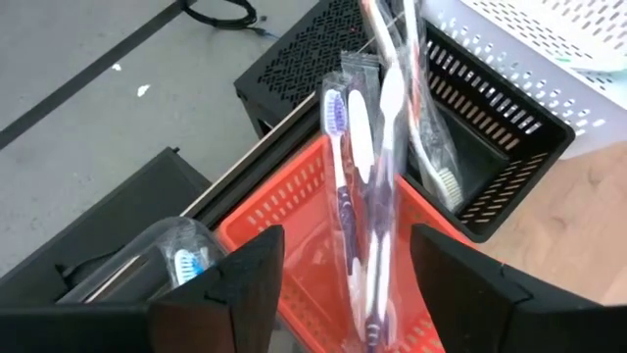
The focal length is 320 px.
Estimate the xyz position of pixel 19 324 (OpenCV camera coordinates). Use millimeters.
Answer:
(-34, 17, 36)

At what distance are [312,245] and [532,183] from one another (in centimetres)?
16.0

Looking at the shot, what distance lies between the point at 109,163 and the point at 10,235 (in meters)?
0.41

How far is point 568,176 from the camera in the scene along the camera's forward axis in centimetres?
26.3

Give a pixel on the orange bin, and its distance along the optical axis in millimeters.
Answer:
[293,212], 251 millimeters

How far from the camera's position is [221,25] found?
1337 mm

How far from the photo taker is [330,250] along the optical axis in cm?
24.6

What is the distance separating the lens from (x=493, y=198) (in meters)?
0.23

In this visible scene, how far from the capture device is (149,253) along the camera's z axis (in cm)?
17.5

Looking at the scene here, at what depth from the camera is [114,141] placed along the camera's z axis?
1212 mm

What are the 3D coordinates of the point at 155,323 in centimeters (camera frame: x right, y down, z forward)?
(-1.9, 1.7, 3.7)

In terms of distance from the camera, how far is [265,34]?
1335 mm

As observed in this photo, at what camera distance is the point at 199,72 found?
4.234 feet

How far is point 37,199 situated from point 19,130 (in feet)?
1.04

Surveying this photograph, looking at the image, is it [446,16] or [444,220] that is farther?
[446,16]

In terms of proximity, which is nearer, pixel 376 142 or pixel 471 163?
pixel 376 142

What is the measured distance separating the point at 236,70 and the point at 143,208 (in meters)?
0.84

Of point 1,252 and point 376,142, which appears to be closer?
point 376,142
